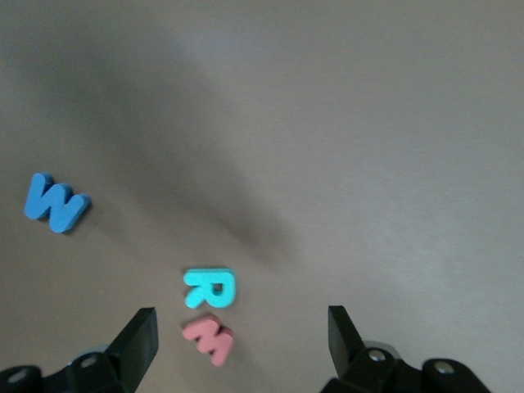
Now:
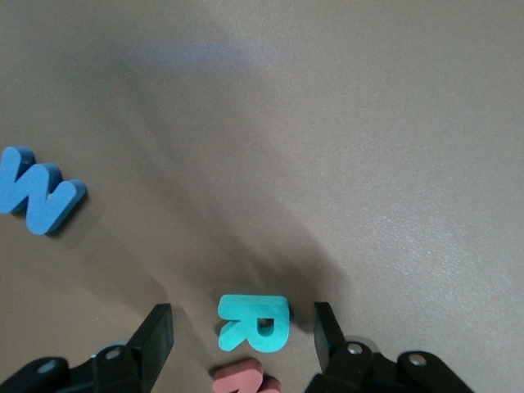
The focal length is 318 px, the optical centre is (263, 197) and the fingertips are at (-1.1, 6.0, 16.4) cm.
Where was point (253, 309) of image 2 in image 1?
[208, 278]
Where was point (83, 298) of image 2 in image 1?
[90, 277]
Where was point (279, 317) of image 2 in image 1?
[227, 282]
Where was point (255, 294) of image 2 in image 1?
[209, 267]
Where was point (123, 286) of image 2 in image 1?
[117, 268]
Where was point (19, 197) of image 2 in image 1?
[44, 207]
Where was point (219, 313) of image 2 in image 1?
[185, 282]
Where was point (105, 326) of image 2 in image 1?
[105, 297]
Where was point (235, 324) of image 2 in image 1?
[196, 288]
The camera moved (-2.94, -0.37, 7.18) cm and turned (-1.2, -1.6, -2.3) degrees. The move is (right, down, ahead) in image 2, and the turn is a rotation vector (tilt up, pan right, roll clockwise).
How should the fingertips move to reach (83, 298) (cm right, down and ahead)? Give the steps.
Match in image 1: (90, 277)
Lens distortion: small
With the camera's turn undone = (90, 277) rotated by (1.2, 1.6, 2.3) degrees = (99, 262)
Shift in y = 262 - 298 = -36 px
Pixels from centre = 262 - 197 = 65 px
Depth = (focal length * move down - pixels from centre * move ahead) / shift = (318 * (-0.37) - 65 * 7.18) / (-36) = (-117.66 - 466.7) / (-36) = -584.36 / (-36) = 16.2 cm
Right of the camera = (x - centre x) * depth / focal length = (83 - 263) * 16.2 / 318 = -9.2 cm
Down from the camera = (y - centre y) * depth / focal length = (298 - 197) * 16.2 / 318 = 5.1 cm
From the fingertips = (right, down, depth) - fingertips = (-9.2, 5.1, 16.2) - (-1.1, 6.0, 16.4) = (-8.1, -0.9, -0.2) cm
Is that point where the fingertips would close? no
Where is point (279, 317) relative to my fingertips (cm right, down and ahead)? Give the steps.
Match in image 1: (227, 282)
Lens distortion: small
With the camera's turn undone = (227, 282) rotated by (1.2, 1.6, 2.3) degrees = (233, 273)
Shift in x = 233 - 279 = -46 px
Pixels from centre = 233 - 263 = -30 px
Depth = (focal length * move right - pixels from centre * move ahead) / shift = (318 * (-2.94) - (-30) * 7.18) / (-46) = (-934.92 - (-215.4)) / (-46) = -719.52 / (-46) = 15.6 cm
Right of the camera = (x - centre x) * depth / focal length = (279 - 263) * 15.6 / 318 = 0.8 cm
Down from the camera = (y - centre y) * depth / focal length = (317 - 197) * 15.6 / 318 = 5.9 cm
From the fingertips = (right, down, depth) - fingertips = (0.8, 5.9, 15.6) - (-1.1, 6.0, 16.4) = (1.9, -0.1, -0.8) cm
Is that point where the fingertips would close? yes
